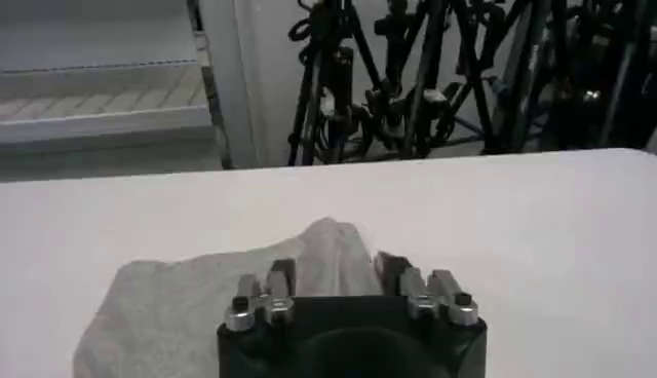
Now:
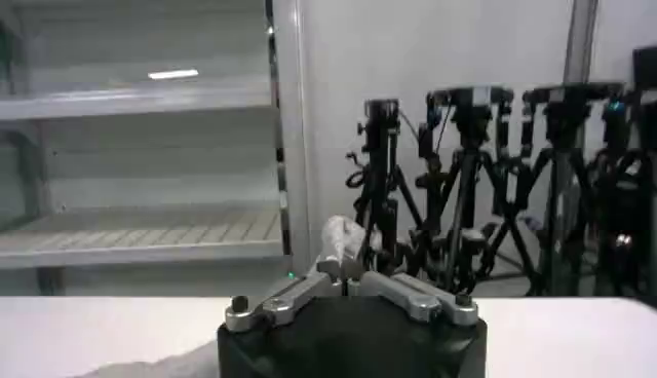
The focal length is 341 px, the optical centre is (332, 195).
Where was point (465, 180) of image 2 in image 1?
[433, 26]
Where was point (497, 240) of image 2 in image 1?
[458, 101]
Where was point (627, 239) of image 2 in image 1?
[596, 94]
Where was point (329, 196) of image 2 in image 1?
[267, 53]
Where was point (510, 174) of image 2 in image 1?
[480, 23]
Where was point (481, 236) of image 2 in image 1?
[443, 98]
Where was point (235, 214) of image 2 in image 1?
[149, 76]
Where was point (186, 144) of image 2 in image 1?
out of view
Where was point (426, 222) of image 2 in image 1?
[385, 79]
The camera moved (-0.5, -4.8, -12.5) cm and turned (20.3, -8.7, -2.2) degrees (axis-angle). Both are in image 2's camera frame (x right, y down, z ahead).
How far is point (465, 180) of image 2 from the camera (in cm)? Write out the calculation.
In image 1: (433, 26)
Lens distortion: small
Corrected for the turn = (433, 26) rotated by (-20.3, 8.7, 2.2) degrees = (483, 158)
Shift in y = 158 − 180 = -22 px
Pixels from centre = 158 − 195 = -37 px
Depth = (focal length × move down − pixels from centre × move ahead) ÷ shift = (341 × (-4.8) − (-37) × (-12.5)) ÷ (-22) = (-1636.8 − 462.5) ÷ (-22) = -2099.3 ÷ (-22) = 95.4 cm
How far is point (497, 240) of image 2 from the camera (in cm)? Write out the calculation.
In image 1: (458, 101)
Lens distortion: small
Corrected for the turn = (458, 101) rotated by (-20.3, 8.7, 2.2) degrees = (517, 228)
Shift in x = 517 − 497 = 20 px
Pixels from centre = 517 − 332 = 185 px
Depth = (focal length × move right − pixels from centre × move ahead) ÷ shift = (341 × (-0.5) − 185 × (-12.5)) ÷ 20 = (-170.5 − (-2312.5)) ÷ 20 = 2142 ÷ 20 = 107.1 cm
